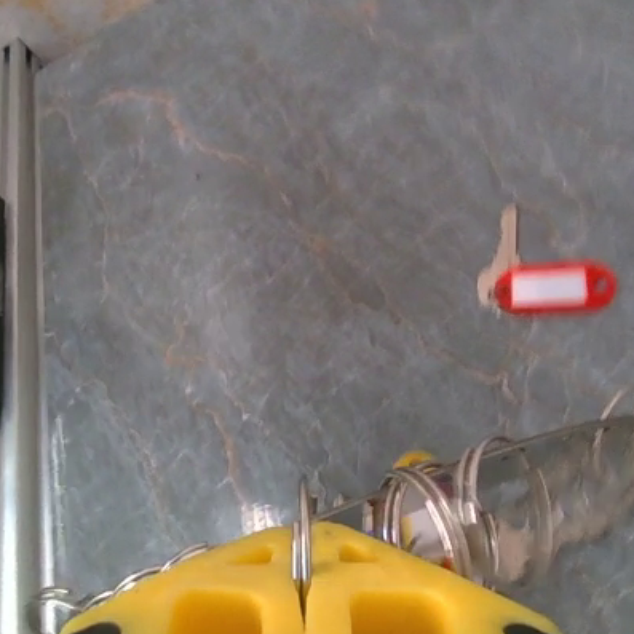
- The red-tagged key: how wide? Use a full sentence.
- Measured across, the red-tagged key comes to 2.3 cm.
- What is the longest dimension of the red-tagged key? Use a full sentence.
- The longest visible dimension of the red-tagged key is 4.9 cm.
